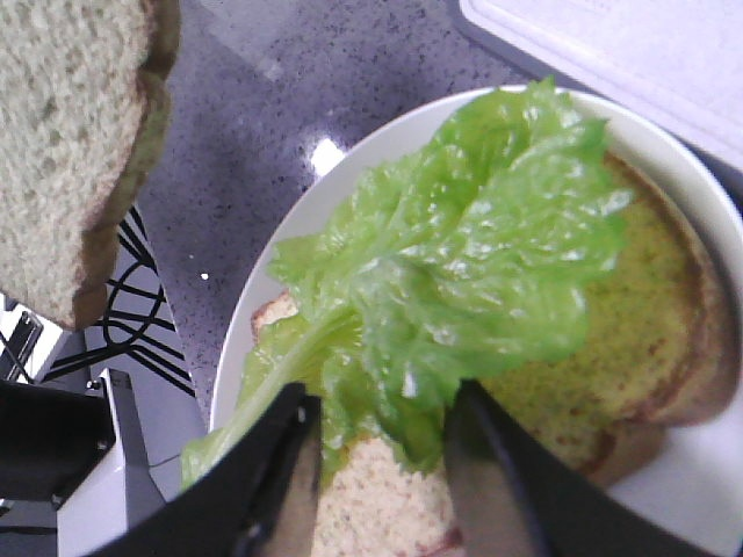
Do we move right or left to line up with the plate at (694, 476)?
right
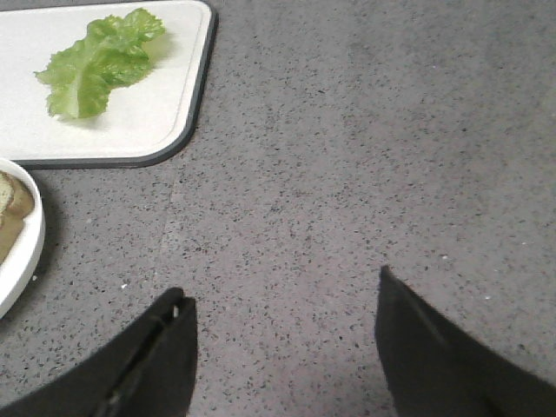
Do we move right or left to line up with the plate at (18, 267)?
left
